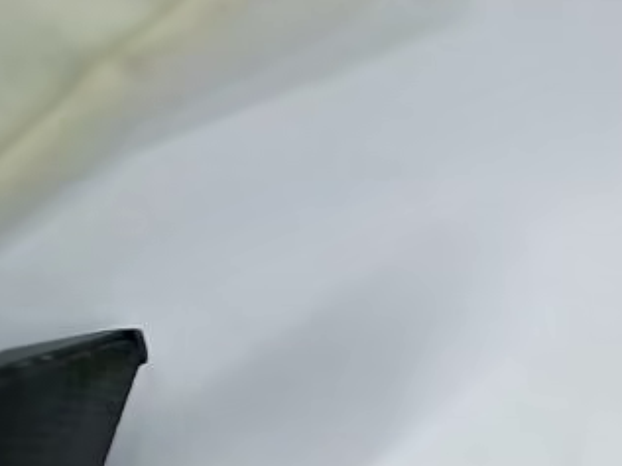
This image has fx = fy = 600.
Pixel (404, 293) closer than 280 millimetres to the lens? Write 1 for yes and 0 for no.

1

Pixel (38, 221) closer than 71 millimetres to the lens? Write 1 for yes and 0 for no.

0

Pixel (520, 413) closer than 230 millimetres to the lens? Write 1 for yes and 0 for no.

1

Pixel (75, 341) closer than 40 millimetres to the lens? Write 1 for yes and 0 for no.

0

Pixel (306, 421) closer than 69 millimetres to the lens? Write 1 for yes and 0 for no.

0

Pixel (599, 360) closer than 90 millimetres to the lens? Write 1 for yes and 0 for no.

0

